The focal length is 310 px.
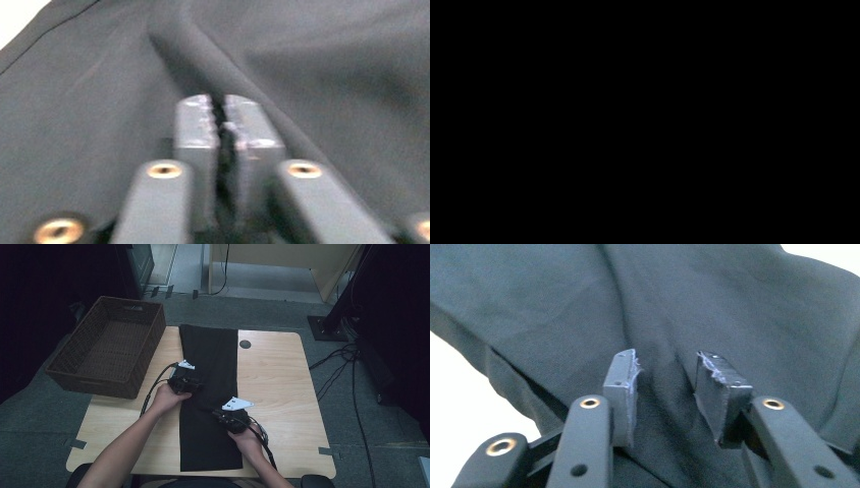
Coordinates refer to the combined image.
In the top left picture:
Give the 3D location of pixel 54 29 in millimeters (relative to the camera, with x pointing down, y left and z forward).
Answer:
(-52, 91, 166)

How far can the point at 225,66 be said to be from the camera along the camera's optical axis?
13.1 cm

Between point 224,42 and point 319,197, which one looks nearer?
point 319,197

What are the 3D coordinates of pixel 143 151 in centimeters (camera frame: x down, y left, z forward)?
(1.1, 2.6, 11.2)

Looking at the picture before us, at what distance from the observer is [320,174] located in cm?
7.0

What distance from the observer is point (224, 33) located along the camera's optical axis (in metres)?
0.16

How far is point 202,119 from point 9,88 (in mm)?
120

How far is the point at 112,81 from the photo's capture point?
0.14 m

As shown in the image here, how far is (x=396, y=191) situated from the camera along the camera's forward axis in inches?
3.89

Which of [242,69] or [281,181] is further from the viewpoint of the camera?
[242,69]

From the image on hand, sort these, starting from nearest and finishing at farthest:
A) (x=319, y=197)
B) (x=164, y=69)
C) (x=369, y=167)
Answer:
1. (x=319, y=197)
2. (x=369, y=167)
3. (x=164, y=69)

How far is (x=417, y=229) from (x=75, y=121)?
4.75 inches

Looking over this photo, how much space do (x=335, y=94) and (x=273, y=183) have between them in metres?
0.07

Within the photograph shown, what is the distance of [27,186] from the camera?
0.11 metres

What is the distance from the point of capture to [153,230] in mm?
54

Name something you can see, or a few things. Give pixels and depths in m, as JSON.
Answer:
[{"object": "cloth", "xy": [353, 39], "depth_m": 0.134}]

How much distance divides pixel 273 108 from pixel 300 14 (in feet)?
0.23

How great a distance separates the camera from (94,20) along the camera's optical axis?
169 millimetres
